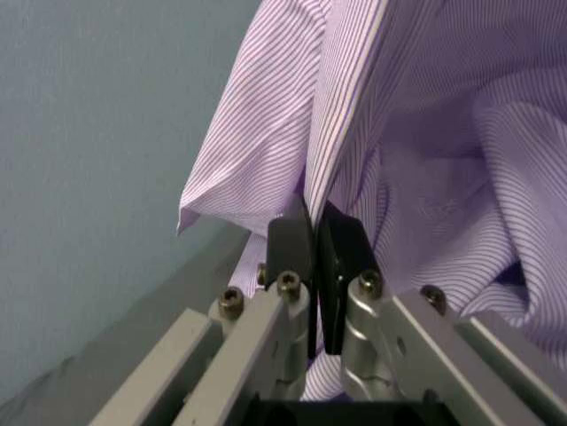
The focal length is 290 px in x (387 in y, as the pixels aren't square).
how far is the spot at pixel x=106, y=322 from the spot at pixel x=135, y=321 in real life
89 mm
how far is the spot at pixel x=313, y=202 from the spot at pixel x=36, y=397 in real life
514 mm
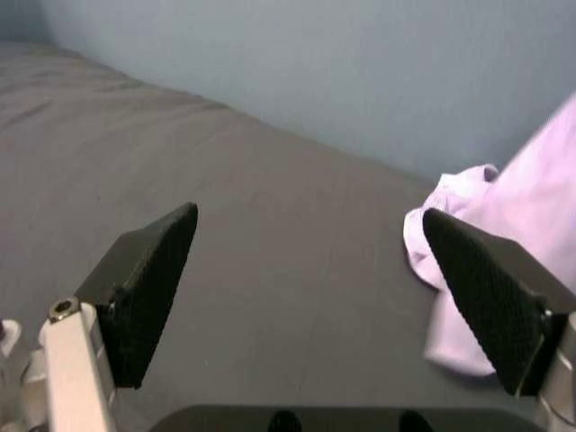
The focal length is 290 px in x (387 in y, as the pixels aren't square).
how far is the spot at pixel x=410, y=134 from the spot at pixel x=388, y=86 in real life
99 mm
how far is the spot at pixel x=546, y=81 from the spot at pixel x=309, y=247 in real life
564 mm
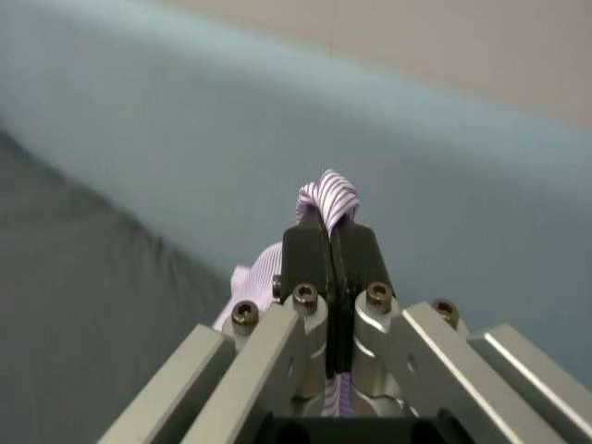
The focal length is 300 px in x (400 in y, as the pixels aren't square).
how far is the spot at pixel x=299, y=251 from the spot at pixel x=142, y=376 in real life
476 mm
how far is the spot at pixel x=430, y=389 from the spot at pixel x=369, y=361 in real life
24 mm
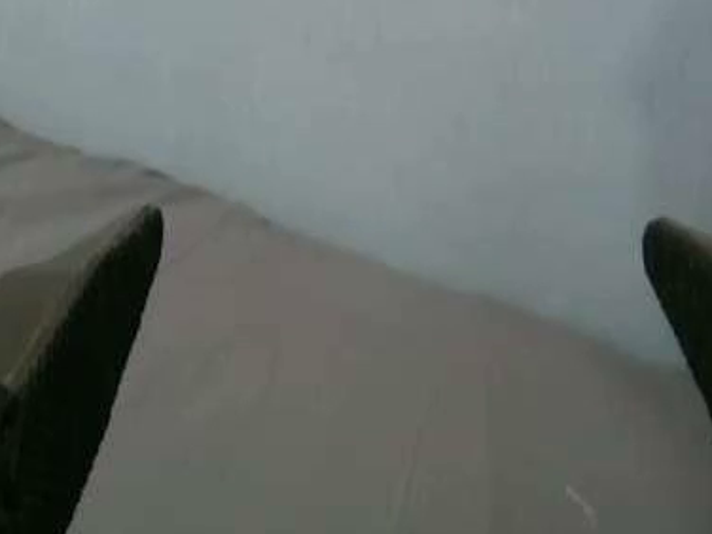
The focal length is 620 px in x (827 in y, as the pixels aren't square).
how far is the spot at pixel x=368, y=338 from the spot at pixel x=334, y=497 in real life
182 mm
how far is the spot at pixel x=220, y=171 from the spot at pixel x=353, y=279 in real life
244 mm
